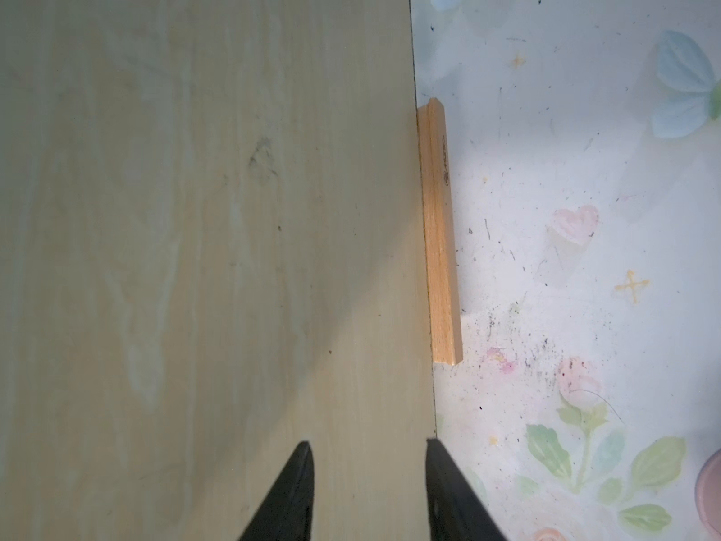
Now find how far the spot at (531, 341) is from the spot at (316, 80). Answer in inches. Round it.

My estimate is 10 inches.

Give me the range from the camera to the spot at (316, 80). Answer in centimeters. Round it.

That's 15 centimeters.

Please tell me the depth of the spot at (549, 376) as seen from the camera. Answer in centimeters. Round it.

The camera is 27 centimeters from the spot at (549, 376).

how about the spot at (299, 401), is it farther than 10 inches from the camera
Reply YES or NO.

NO

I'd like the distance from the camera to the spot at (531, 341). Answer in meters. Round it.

0.27 meters or so.

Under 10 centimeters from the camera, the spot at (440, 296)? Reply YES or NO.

NO

